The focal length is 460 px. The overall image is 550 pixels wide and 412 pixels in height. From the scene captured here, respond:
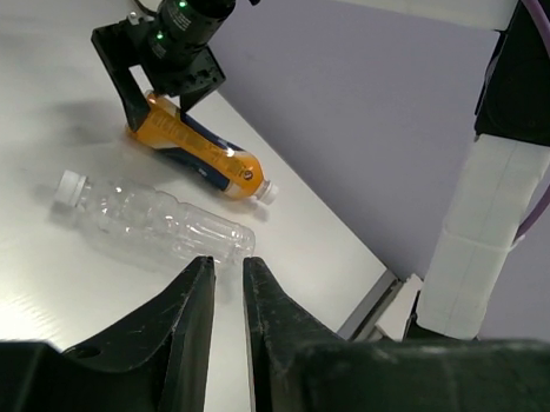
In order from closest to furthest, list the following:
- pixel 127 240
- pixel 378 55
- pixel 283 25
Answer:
1. pixel 127 240
2. pixel 378 55
3. pixel 283 25

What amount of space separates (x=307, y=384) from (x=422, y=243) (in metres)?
0.782

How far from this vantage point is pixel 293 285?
1.924 feet

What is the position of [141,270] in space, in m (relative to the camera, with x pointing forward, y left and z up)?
(0.460, 0.136, -0.065)

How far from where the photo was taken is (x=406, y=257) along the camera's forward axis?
2.608ft

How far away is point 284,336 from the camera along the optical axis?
0.081 m

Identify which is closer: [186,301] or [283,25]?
[186,301]

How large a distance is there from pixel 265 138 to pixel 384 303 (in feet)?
1.222

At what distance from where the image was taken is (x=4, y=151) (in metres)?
0.456

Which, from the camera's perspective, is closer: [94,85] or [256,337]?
[256,337]

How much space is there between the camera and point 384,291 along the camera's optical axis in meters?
0.712

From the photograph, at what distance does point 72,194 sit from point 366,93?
0.504 m

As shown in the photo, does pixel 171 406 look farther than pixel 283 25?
No

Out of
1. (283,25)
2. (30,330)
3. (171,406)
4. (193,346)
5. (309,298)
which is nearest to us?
(171,406)

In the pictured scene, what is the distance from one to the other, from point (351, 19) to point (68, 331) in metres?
0.617

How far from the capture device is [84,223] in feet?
1.496

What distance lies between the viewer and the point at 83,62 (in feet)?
2.113

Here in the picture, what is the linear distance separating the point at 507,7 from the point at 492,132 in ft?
0.284

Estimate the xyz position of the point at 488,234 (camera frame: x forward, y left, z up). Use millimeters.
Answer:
(394, -177, -24)

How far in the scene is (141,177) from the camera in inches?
21.82

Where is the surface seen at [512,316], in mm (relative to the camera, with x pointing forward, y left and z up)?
(723, -363, -169)

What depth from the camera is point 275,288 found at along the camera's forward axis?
0.365ft

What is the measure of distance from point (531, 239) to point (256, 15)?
0.572 metres
